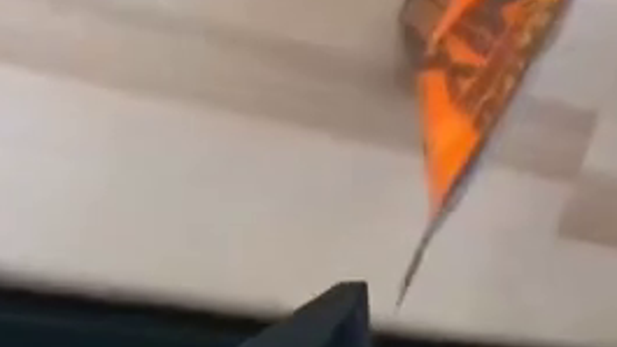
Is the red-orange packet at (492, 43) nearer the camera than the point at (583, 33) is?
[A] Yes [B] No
A
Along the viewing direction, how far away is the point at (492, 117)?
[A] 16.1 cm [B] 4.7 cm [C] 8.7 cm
A
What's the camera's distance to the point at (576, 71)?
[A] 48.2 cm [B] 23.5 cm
B
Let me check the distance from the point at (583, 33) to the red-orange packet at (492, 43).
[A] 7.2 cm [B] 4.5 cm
A
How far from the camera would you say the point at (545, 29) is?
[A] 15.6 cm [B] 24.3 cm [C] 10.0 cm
A
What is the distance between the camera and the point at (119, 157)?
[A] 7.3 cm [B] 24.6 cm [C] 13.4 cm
B
